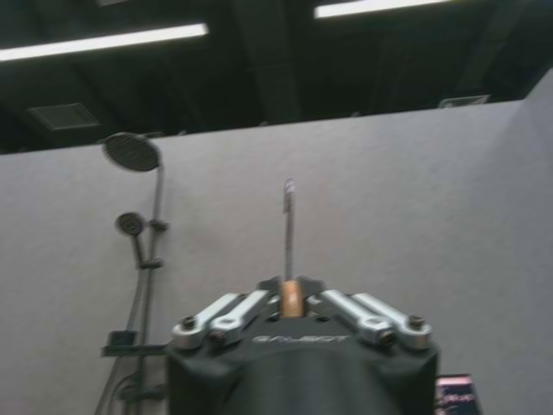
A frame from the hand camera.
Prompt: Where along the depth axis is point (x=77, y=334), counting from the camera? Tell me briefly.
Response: Close to 148 centimetres.

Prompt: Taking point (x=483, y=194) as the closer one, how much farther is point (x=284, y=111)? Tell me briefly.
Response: 239 centimetres farther.

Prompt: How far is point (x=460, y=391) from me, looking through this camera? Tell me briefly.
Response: It's roughly 108 centimetres from the lens.

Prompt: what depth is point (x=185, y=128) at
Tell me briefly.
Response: 458 centimetres from the camera.

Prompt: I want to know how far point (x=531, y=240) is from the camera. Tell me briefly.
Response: Roughly 136 centimetres.

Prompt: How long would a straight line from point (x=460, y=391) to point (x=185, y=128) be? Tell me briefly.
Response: Close to 428 centimetres.

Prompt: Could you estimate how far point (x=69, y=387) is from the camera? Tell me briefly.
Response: 140 centimetres, roughly.

